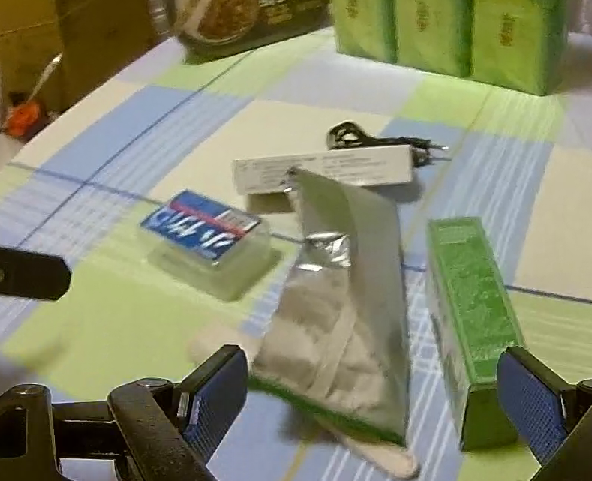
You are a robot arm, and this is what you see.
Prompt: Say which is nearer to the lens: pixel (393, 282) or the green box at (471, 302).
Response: the green box at (471, 302)

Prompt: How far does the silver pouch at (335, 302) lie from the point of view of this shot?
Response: 27.1 cm

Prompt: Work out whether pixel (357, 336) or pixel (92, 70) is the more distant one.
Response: pixel (92, 70)

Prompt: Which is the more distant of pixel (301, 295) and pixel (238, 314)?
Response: pixel (238, 314)

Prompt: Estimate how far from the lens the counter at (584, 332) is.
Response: 28.8 cm

